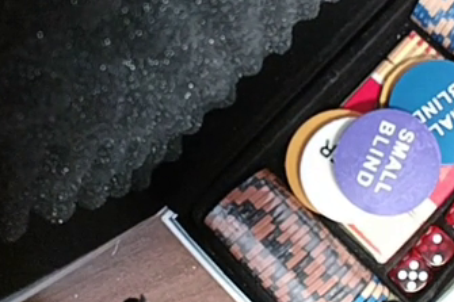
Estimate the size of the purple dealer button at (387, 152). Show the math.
Real size ≈ 4.5 cm
Opposite edges: (387, 110), (387, 214)
Apparent size = 214 - 110 = 104 px
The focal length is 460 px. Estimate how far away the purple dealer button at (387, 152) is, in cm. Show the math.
Depth = focal length × real size / apparent size = 460 × 4.5 / 104 = 19.9 cm
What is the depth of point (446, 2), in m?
0.196
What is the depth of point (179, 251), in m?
0.230
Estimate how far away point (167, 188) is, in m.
0.200
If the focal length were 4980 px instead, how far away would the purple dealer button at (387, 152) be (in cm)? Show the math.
Depth = focal length × real size / apparent size = 4980 × 4.5 / 104 = 215.5 cm
